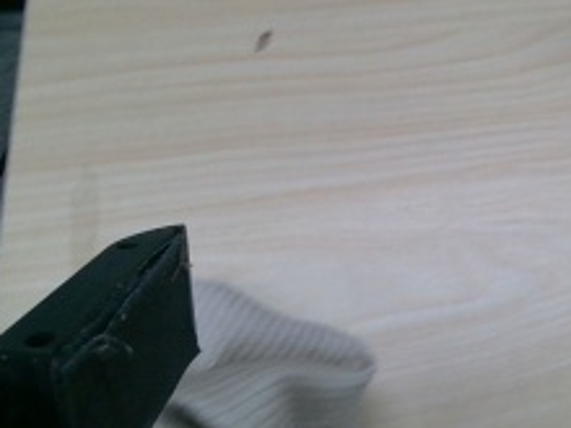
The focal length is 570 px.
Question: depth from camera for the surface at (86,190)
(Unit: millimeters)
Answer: ~241 mm

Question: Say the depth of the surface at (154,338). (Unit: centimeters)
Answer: ~8.5 cm

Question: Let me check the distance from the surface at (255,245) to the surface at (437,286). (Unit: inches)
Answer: ~2.8 in

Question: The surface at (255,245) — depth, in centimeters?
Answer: ~22.3 cm

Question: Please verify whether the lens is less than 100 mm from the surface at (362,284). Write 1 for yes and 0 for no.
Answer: 0

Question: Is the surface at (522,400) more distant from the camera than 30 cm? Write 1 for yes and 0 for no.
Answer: 0

